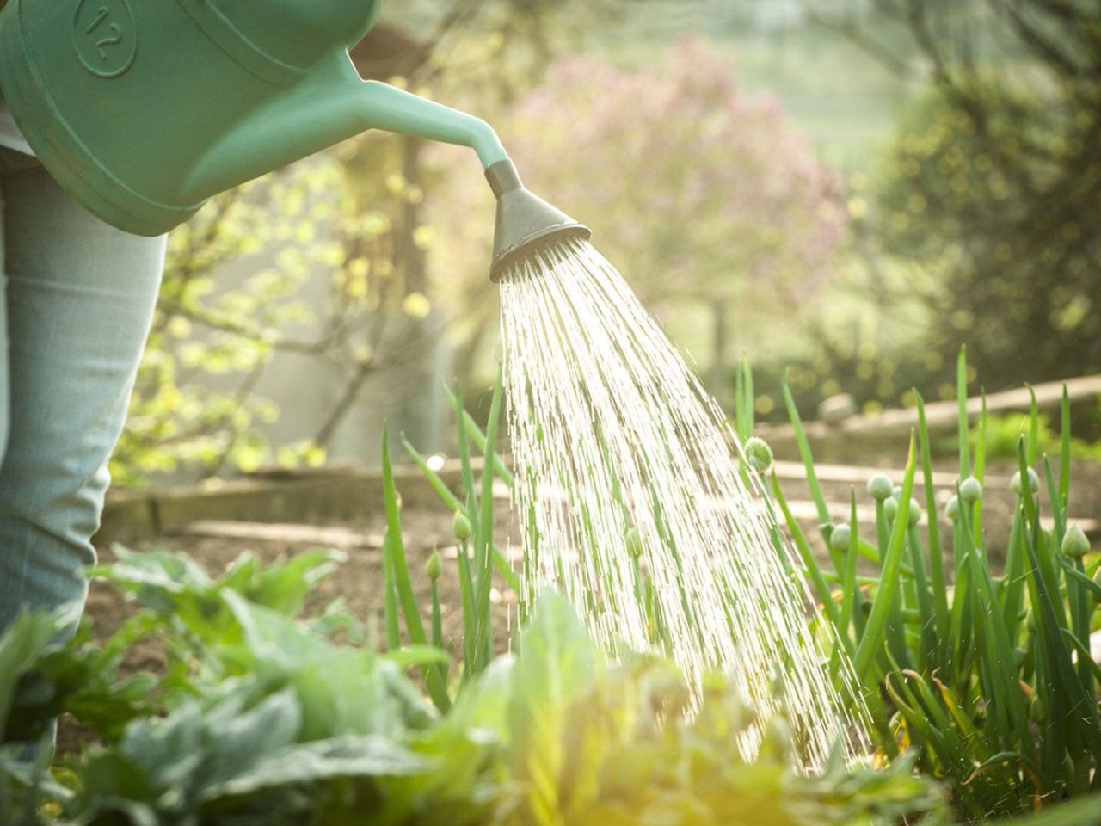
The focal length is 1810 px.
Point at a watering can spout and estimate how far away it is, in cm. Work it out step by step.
Position in the image: (330, 126)
Edges: (196, 163), (484, 121)
Span in pixels = √((484 − 196)² + (163 − 121)²) = 291 px
Physical span ≈ 29.0 cm
Distance from the camera = focal length × physical span ÷ span in pixels = 1810 × 29.0 ÷ 291 = 180.4 cm
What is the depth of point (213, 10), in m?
1.751
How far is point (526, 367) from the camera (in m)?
1.908
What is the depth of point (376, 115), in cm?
179.5
